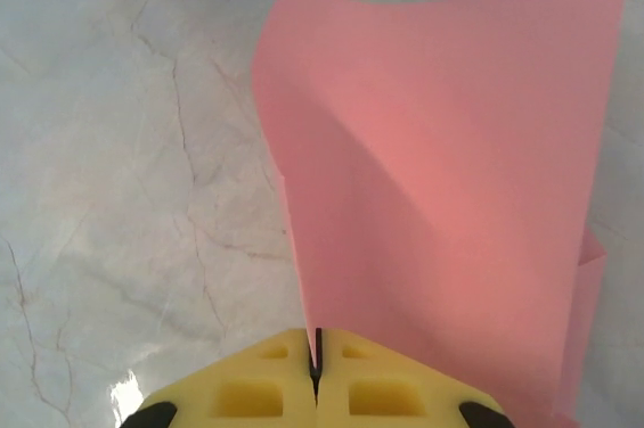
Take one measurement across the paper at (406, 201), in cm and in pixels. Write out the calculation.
Actual span ≈ 8.4 cm
Opposite edges: (282, 192), (584, 215)
Span in the image = √((584 − 282)² + (215 − 192)²) = 303 px
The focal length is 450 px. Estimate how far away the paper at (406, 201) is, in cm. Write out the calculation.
Distance from the camera = focal length × actual span / span in the image = 450 × 8.4 / 303 = 12.5 cm
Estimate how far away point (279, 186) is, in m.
0.141
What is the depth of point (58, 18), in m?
0.213
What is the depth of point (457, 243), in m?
0.115
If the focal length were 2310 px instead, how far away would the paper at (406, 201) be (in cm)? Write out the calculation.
Distance from the camera = focal length × actual span / span in the image = 2310 × 8.4 / 303 = 64.0 cm
